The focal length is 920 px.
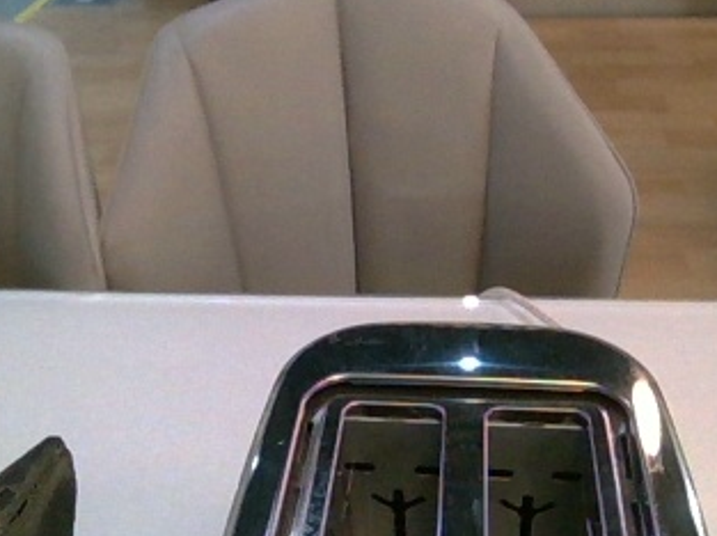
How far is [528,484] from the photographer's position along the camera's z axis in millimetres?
358

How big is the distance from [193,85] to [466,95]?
10.37 inches

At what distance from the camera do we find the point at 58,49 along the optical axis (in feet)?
2.787

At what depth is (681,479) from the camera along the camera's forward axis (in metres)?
0.310

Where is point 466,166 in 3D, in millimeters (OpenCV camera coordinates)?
(109, -103, 920)

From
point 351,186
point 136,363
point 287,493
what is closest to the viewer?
point 287,493

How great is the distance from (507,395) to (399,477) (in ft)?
0.185

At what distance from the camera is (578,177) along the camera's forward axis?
863 mm

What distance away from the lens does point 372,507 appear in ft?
1.230

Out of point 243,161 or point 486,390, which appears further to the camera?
point 243,161

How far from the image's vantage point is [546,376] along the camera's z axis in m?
0.351

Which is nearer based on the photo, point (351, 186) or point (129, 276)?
point (129, 276)

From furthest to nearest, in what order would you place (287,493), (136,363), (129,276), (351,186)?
1. (351,186)
2. (129,276)
3. (136,363)
4. (287,493)

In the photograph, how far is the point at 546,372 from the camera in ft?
1.161

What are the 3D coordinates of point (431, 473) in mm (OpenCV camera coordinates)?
(29, 81, 359)

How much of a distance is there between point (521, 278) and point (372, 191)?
0.176 m

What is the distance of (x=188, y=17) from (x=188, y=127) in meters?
0.107

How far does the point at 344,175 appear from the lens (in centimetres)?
93.4

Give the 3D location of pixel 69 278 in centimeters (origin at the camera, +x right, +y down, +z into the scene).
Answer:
(-25.4, 0.9, 80.7)

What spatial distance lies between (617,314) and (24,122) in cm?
54.9

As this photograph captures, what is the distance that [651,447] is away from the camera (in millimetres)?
322

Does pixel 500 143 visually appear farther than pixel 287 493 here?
Yes

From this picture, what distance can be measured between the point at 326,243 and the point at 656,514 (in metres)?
0.673
